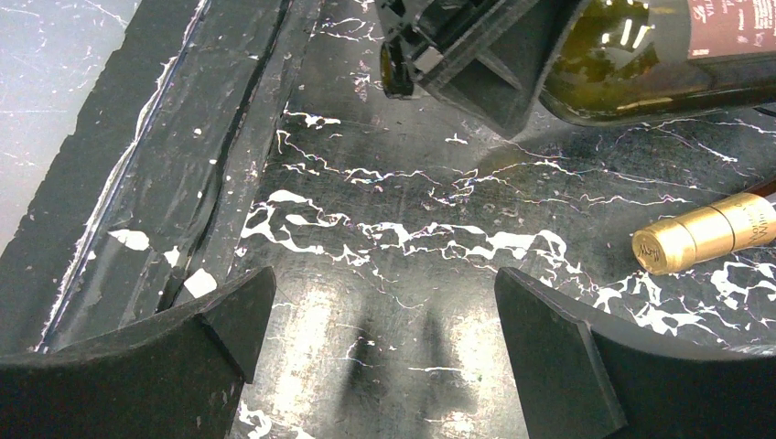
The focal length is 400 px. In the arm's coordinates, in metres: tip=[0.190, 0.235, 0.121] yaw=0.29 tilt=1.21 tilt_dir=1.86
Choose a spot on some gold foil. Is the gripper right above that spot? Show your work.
Gold foil: pixel (728, 226)
Spot straight below the gripper: (385, 309)
Error right in the picture ≈ 0.181 m
Error up in the picture ≈ 0.034 m
Picture right, in the arm's axes = (cos(yaw), sin(yaw)) = (cos(0.29), sin(0.29)) = (0.958, 0.286)
Picture up, in the arm's axes = (-sin(yaw), cos(yaw)) = (-0.286, 0.958)
Move = error right × picture right + error up × picture up = 0.181 × (0.958, 0.286) + 0.034 × (-0.286, 0.958) = (0.164, 0.084) m
Goal = tip + move = (0.190, 0.235) + (0.164, 0.084) = (0.354, 0.319) m
Length of the move = √(0.164² + 0.084²) = 0.184 m
Lined up (within 0.02 m)? 0.184 ≥ 0.02, so no
